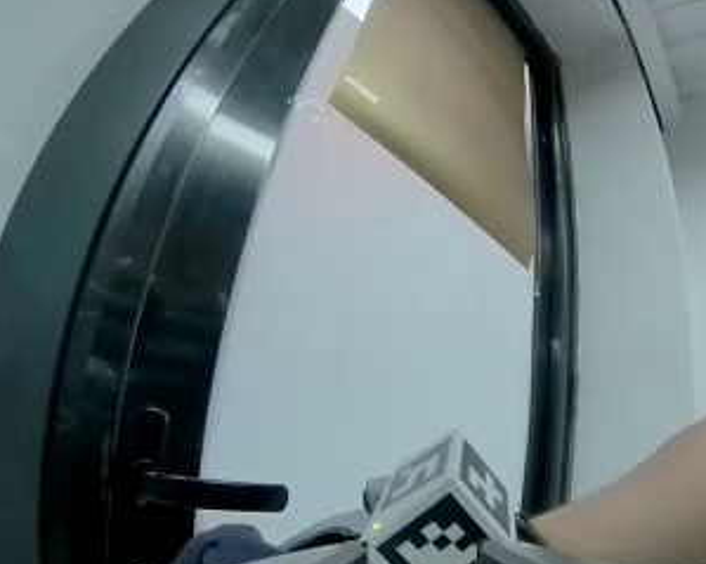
- Not the pixel distance, the real one: how far is the point at <381, 135> from the handle located at <211, 489>? Use millimetres. Just the number.
= 490
- Estimate depth: the handle located at <211, 489>. Use millimetres. Just the number.
= 233
- What's the as-the-crow-flies distance from the point at <664, 109> to the point at <676, 164>? Use millimetres. Just the number.
= 264
- Which is farther out, the point at <518, 411> or the point at <664, 109>?
= point at <664, 109>
